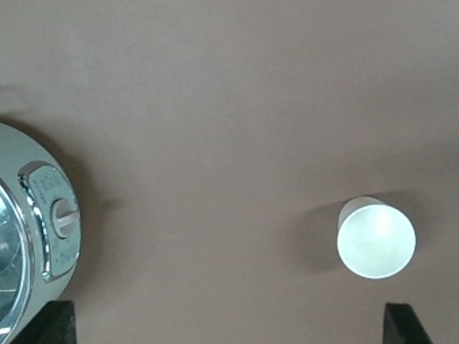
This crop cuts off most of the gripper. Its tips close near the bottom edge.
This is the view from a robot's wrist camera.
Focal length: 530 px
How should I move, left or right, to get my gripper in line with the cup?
right

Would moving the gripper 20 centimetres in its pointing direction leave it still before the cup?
yes

